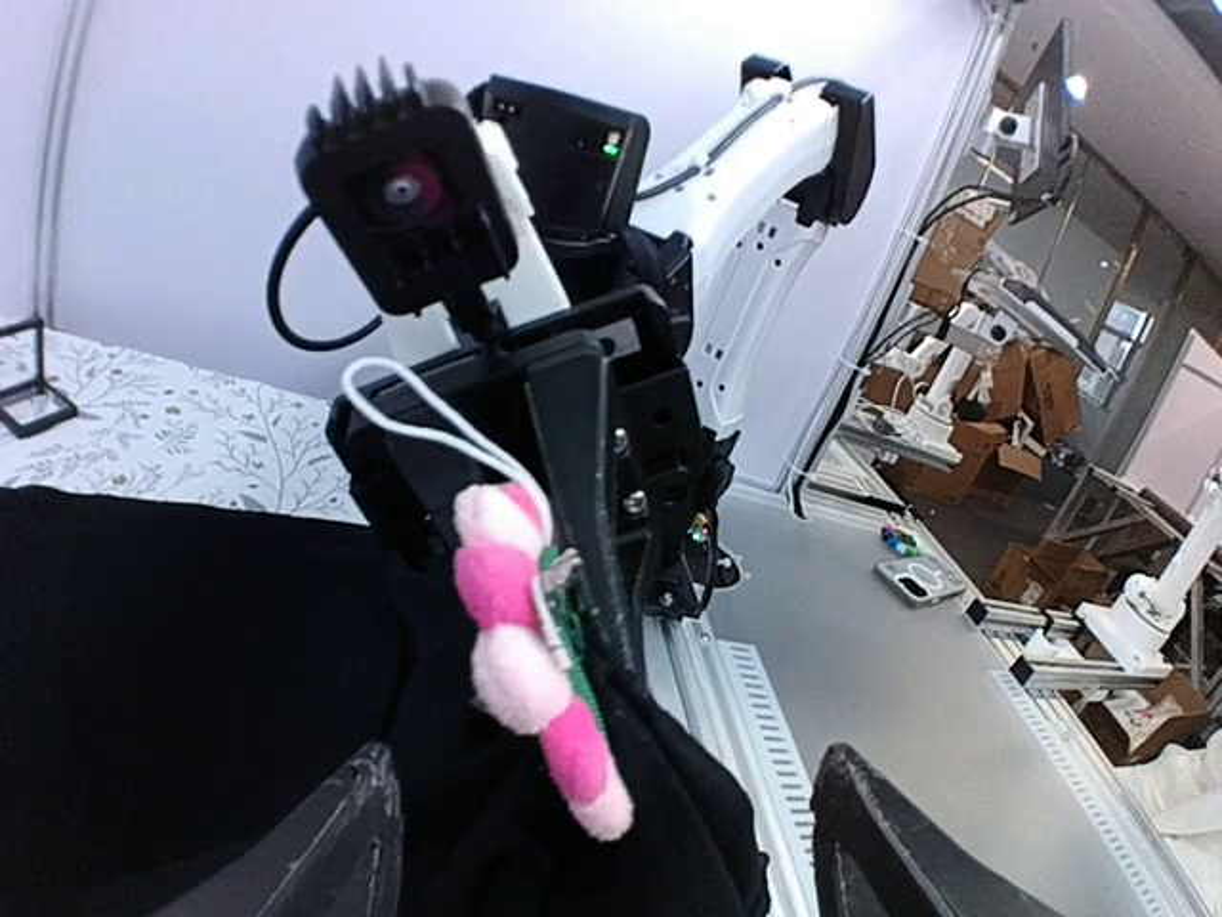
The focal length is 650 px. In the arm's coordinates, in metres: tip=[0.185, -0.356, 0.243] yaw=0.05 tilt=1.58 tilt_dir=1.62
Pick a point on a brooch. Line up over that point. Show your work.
Brooch: pixel (531, 660)
Where the gripper would land: (606, 783)
Error right in the image ≈ -0.017 m
Error up in the image ≈ 0.009 m
Image right, in the arm's axes = (cos(yaw), sin(yaw)) = (cos(0.05), sin(0.05)) = (0.999, 0.050)
Image up, in the arm's axes = (-sin(yaw), cos(yaw)) = (-0.050, 0.999)
Move = error right × image right + error up × image up = -0.017 × (0.999, 0.050) + 0.009 × (-0.050, 0.999) = (-0.017, 0.008) m
New position = tip + move = (0.185, -0.356) + (-0.017, 0.008) = (0.168, -0.348) m
Length of the move = √((-0.017)² + 0.008²) = 0.019 m
Lined up before the move (within 0.02 m)? 0.019 < 0.02, so yes
